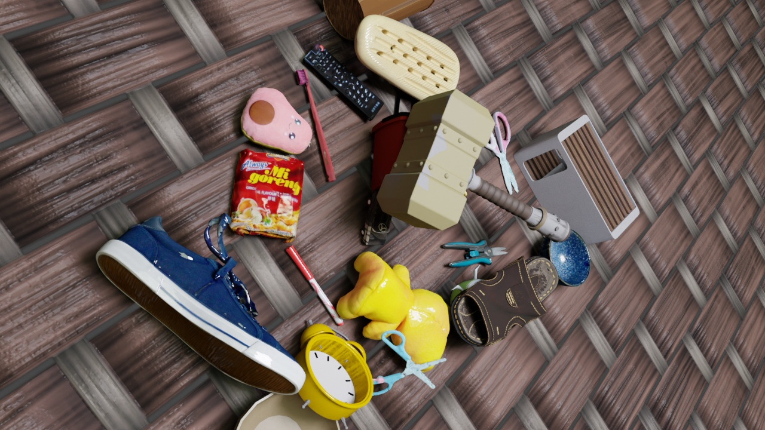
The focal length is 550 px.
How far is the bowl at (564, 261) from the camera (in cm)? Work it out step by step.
Edges: (571, 231), (571, 286)
Real size parallel to the image plane ≈ 10.8 cm
Size in pixels = 286 - 231 = 55 px
Depth = focal length × real size / size in pixels = 550 × 10.8 / 55 = 108.0 cm
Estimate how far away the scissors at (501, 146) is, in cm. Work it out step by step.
Edges: (497, 111), (509, 194)
Real size parallel to the image plane ≈ 16.5 cm
Size in pixels = √((509 - 497)² + (194 - 111)²) = 84 px
Depth = focal length × real size / size in pixels = 550 × 16.5 / 84 = 108.0 cm
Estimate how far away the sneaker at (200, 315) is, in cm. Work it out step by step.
Edges: (98, 251), (300, 388)
Real size parallel to the image plane ≈ 30.8 cm
Size in pixels = √((300 - 98)² + (388 - 251)²) = 244 px
Depth = focal length × real size / size in pixels = 550 × 30.8 / 244 = 69.4 cm
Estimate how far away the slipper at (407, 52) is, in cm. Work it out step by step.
Edges: (357, 29), (457, 85)
Real size parallel to the image plane ≈ 20.0 cm
Size in pixels = √((457 - 357)² + (85 - 29)²) = 115 px
Depth = focal length × real size / size in pixels = 550 × 20.0 / 115 = 95.7 cm
